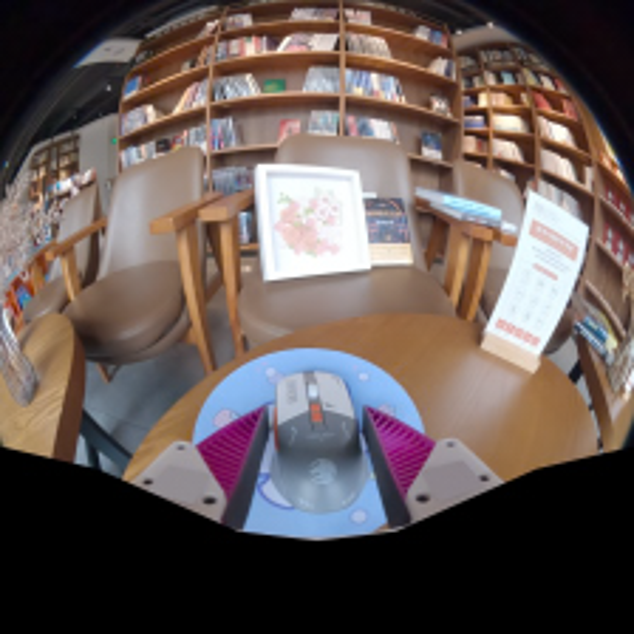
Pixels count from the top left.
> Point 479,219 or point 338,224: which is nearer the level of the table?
point 338,224
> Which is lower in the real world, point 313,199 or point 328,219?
point 328,219
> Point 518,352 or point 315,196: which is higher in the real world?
point 315,196
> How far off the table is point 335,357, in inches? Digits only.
0.0
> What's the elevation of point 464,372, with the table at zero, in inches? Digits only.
0.0
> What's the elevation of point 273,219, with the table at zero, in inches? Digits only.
1.6
